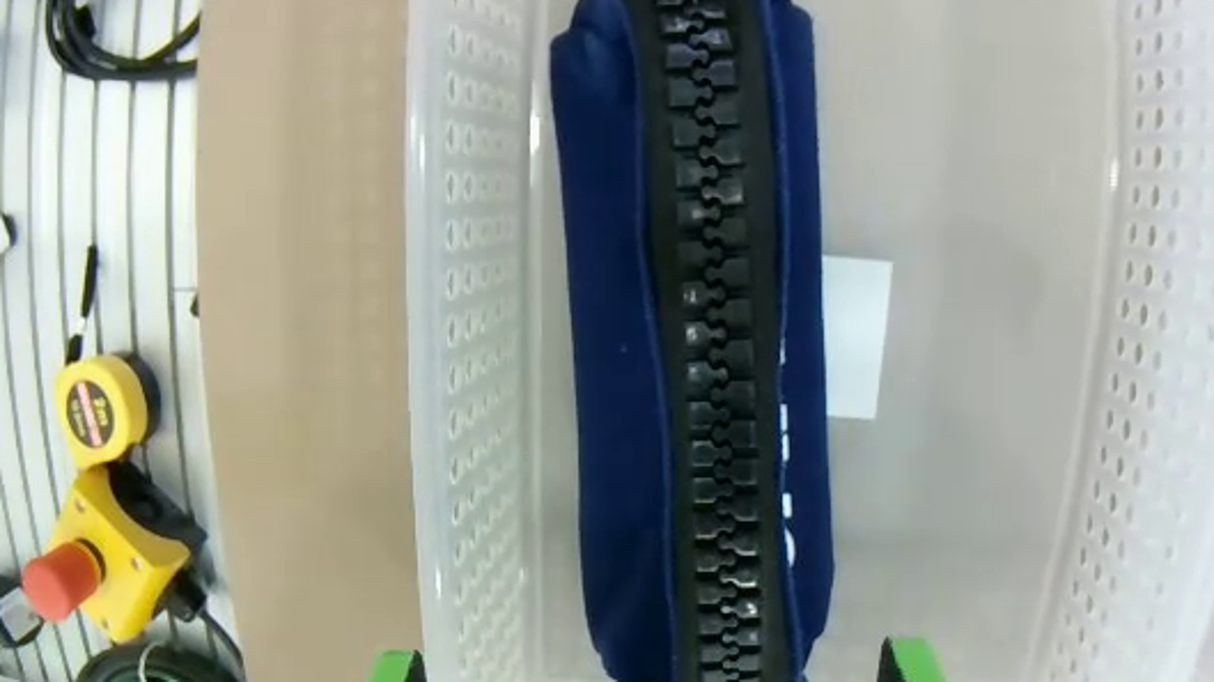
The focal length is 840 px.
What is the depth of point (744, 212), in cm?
16.1
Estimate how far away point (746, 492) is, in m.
0.173
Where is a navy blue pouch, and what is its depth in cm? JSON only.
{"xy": [682, 60], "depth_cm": 15.6}
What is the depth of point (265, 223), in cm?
26.4
